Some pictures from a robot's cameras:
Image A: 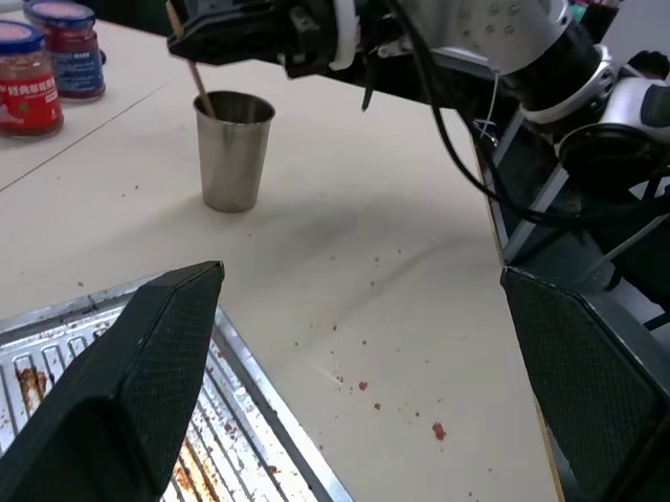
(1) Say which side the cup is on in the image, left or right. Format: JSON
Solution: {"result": "left"}
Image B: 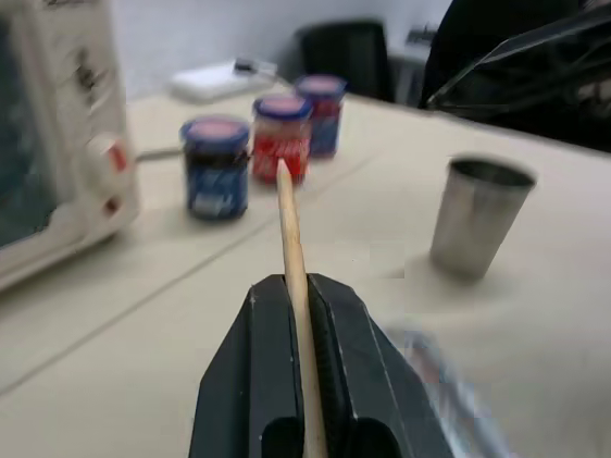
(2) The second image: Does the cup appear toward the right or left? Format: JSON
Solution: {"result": "right"}
